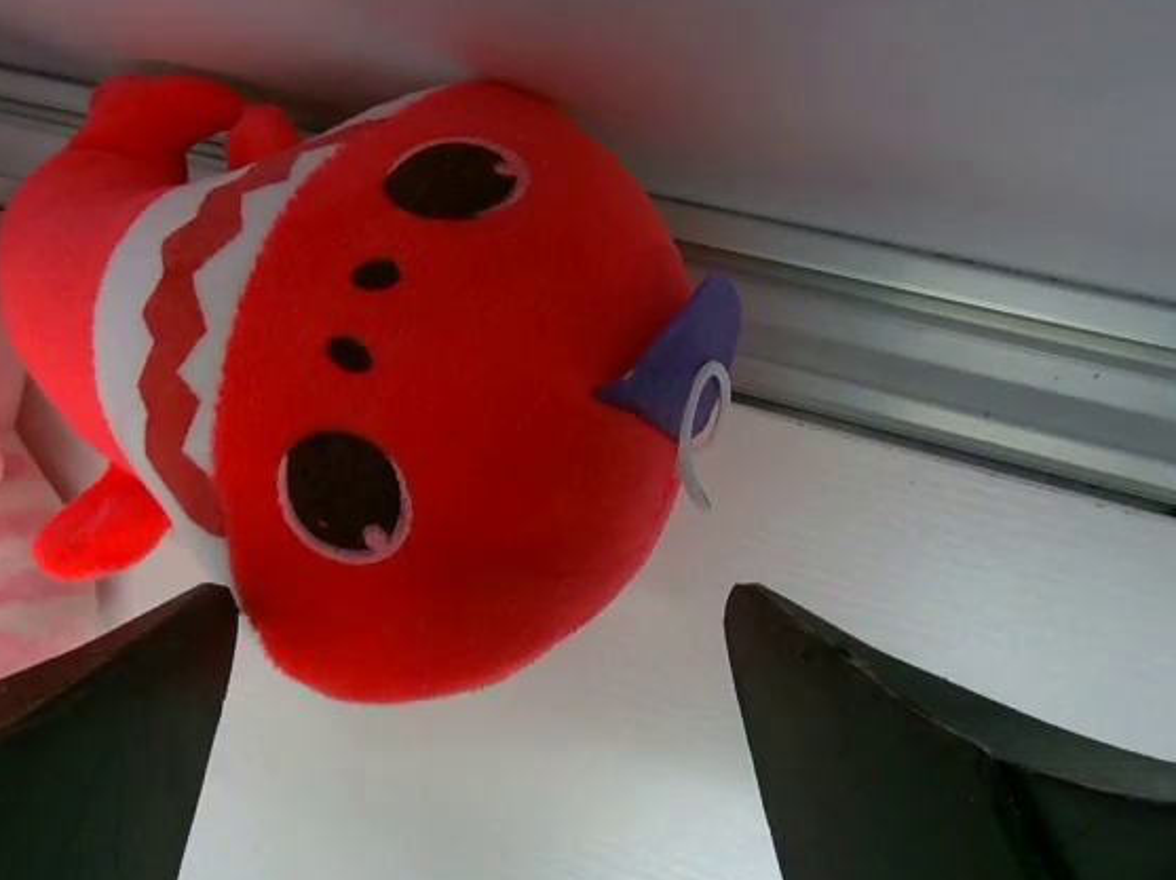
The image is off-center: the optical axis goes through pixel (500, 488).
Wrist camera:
Along the camera axes (x forward, y left, z up), how far is the red fish from the camera in each direction? Give signed values in centimetres. [12.3, 2.3, 1.9]
